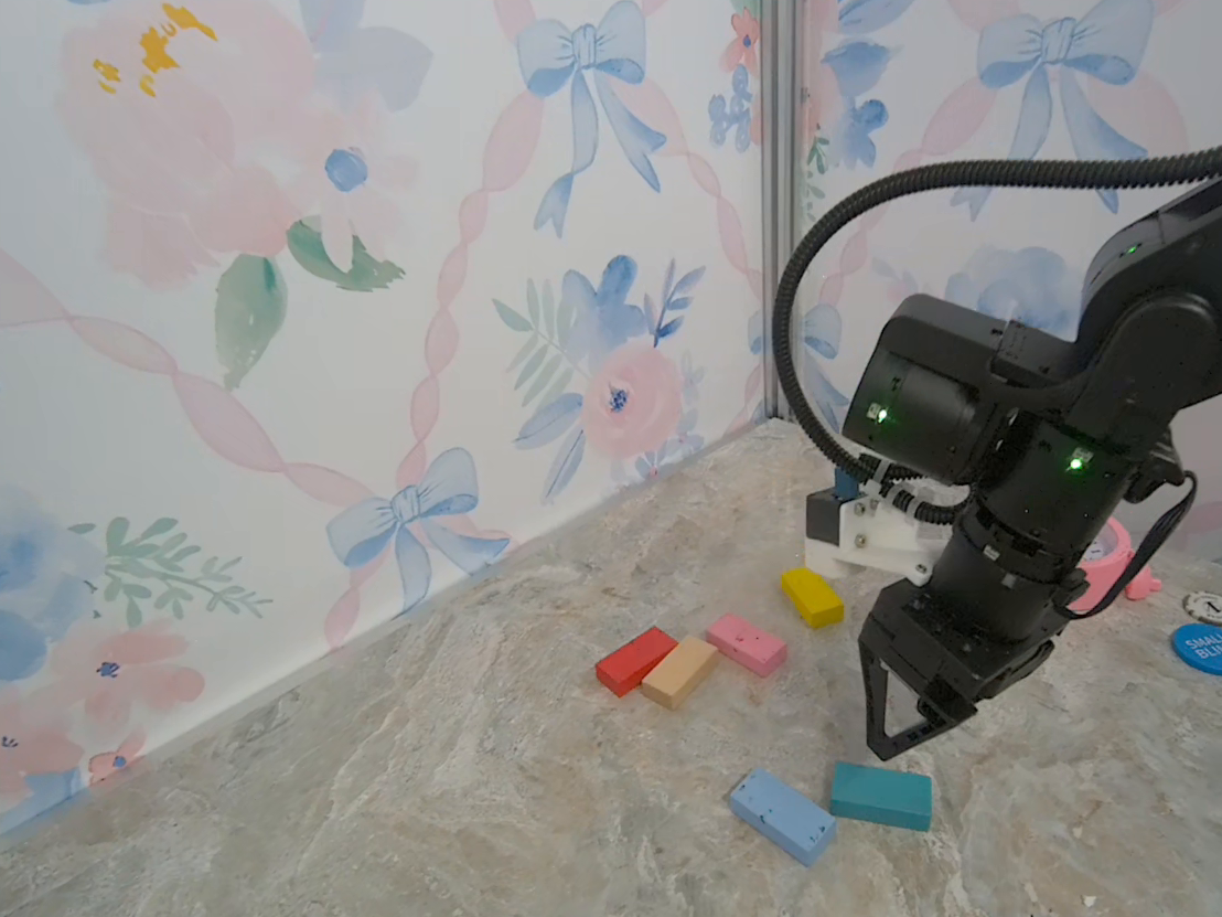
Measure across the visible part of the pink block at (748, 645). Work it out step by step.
Real span: about 6.2 cm
Endpoints: (711, 625), (781, 664)
Apparent span = sqrt((781 - 711)^2 + (664 - 625)^2) = 80 px
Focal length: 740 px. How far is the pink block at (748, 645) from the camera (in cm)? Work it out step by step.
Depth = focal length * real span / apparent span = 740 * 6.2 / 80 = 57.4 cm
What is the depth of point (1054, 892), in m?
0.410
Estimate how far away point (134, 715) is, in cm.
54.5
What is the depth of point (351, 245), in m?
0.567
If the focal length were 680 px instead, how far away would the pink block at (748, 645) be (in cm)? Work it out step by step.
Depth = focal length * real span / apparent span = 680 * 6.2 / 80 = 52.7 cm
